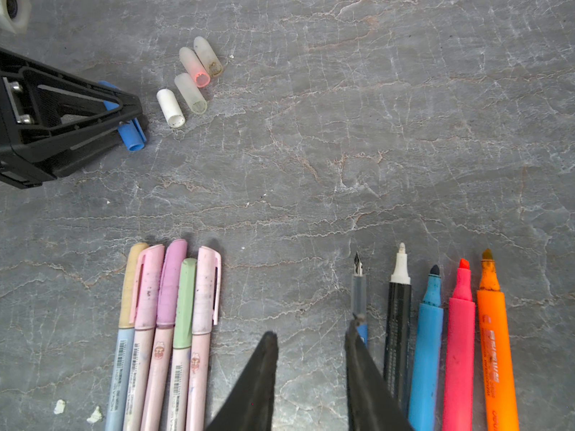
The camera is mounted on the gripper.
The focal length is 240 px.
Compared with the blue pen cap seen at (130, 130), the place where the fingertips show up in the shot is lower.
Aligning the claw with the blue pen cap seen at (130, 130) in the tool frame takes 149 mm left and 52 mm up.
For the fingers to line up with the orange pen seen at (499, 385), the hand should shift 115 mm right.
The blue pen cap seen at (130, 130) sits 216 mm from the gripper's fingertips.
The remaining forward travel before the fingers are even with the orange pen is 25 mm.
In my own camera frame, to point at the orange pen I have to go down.
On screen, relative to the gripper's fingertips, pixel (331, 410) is lower.
